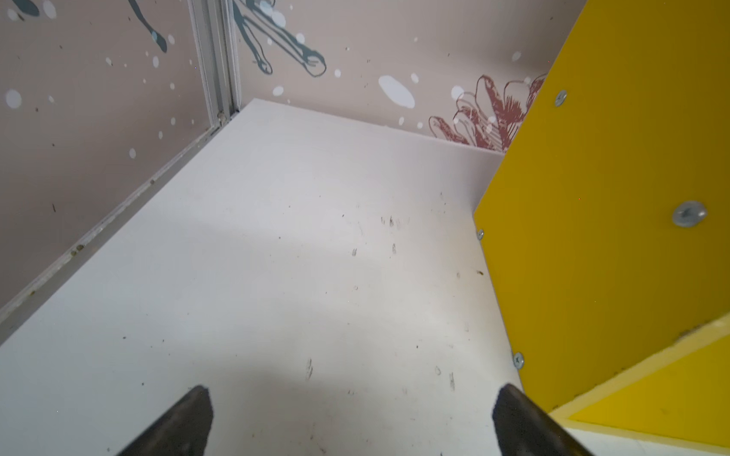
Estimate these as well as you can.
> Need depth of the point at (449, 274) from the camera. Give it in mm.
Its depth is about 272 mm.
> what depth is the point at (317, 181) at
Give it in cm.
Estimated at 33.7 cm.
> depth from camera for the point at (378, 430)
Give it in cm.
That's 17.4 cm.
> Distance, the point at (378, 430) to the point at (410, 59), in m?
Approximately 0.430 m.
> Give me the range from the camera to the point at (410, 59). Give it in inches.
It's about 16.9 in away.
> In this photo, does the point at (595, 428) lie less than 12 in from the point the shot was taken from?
Yep
